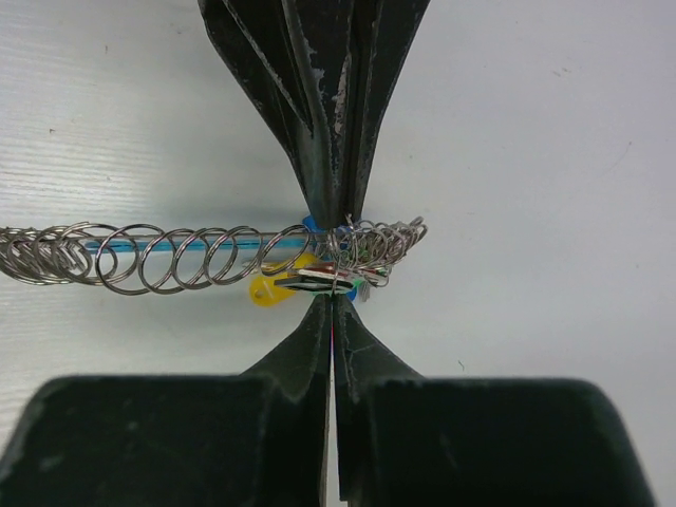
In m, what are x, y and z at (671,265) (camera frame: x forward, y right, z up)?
(0.442, 0.361, -0.012)

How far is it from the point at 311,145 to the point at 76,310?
17.6 cm

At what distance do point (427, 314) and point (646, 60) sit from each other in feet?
1.347

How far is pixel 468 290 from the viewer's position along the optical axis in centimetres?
32.7

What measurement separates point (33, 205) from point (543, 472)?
259 mm

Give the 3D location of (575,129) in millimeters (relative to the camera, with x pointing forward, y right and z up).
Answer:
(398, 231, 122)

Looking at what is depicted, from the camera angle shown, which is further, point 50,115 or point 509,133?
point 509,133

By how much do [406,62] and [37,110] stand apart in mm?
249

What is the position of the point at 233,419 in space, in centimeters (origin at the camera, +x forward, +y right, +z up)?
(3.2, -0.8, -1.3)

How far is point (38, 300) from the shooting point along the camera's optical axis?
213 millimetres

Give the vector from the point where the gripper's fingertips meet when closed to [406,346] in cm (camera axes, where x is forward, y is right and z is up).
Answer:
(15.0, 5.1, -5.0)

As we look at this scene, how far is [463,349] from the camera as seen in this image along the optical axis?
1.049 ft

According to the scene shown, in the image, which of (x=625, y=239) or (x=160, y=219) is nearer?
(x=160, y=219)

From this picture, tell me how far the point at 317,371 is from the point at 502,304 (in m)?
0.296

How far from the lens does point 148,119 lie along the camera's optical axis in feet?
0.794

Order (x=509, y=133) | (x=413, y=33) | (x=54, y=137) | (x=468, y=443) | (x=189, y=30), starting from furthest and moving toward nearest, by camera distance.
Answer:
(x=509, y=133) > (x=189, y=30) > (x=54, y=137) > (x=413, y=33) > (x=468, y=443)

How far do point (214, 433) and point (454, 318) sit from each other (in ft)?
1.007

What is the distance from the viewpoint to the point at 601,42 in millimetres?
427

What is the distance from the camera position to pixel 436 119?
1.082ft

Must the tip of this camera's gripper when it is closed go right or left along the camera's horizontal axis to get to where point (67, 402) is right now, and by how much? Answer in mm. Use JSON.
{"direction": "left", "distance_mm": 20}

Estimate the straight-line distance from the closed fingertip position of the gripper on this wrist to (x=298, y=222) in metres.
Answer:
0.132

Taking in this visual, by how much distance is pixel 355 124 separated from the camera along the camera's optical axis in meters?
0.112

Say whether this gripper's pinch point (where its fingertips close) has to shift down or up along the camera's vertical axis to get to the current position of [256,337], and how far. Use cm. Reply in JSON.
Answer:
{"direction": "down", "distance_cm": 3.4}

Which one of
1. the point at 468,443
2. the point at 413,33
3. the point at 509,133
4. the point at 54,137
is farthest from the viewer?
the point at 509,133

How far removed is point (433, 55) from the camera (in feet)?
1.096

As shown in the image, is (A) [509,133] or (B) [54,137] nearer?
(B) [54,137]

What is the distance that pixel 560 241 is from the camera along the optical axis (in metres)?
0.375
